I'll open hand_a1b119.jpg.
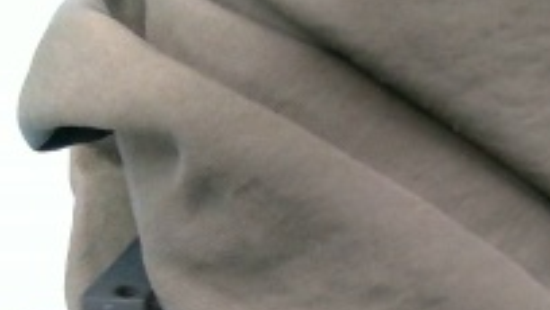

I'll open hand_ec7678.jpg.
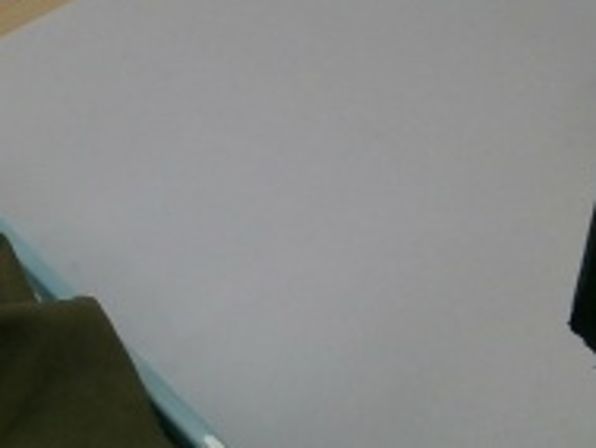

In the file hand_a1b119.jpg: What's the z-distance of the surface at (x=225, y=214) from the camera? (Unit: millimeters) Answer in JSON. {"answer_mm": 65}
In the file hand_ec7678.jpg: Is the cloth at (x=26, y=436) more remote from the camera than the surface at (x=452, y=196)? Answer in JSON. {"answer": false}
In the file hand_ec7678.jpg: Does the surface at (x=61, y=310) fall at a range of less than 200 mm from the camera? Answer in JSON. {"answer": true}
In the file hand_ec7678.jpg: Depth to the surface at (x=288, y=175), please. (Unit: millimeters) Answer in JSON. {"answer_mm": 348}
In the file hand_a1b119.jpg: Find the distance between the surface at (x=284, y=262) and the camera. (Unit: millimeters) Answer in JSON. {"answer_mm": 64}
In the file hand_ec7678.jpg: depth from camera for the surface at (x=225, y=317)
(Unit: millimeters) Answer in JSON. {"answer_mm": 290}
